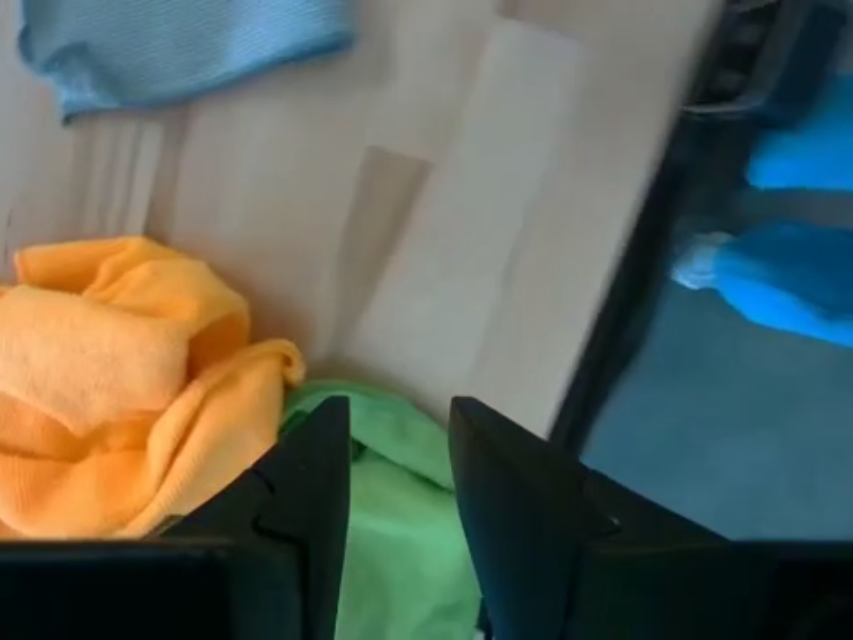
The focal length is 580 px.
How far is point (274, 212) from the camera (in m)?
0.275
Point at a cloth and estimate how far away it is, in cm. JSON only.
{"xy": [86, 383], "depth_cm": 24.2}
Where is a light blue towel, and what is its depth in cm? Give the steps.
Location: (128, 54)
Edge pixels: (23, 58), (306, 58)
Size in pixels = 306 − 23 = 283 px
True size ≈ 12.8 cm
Depth = focal length × true size / size in pixels = 580 × 12.8 / 283 = 26.2 cm
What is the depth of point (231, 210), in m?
0.275
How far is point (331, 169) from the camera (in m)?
0.270
